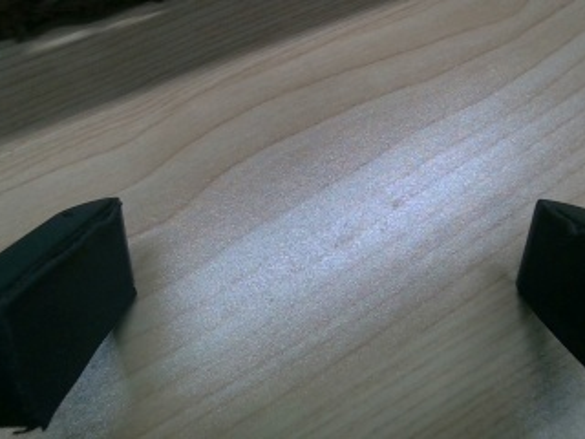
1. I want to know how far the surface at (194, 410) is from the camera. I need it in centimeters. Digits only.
8.9
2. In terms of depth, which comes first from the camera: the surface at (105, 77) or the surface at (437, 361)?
surface at (437, 361)
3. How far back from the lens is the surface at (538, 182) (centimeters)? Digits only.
11.1
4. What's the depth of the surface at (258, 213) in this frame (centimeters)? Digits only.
10.6
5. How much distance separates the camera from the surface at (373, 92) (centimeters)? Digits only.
12.1
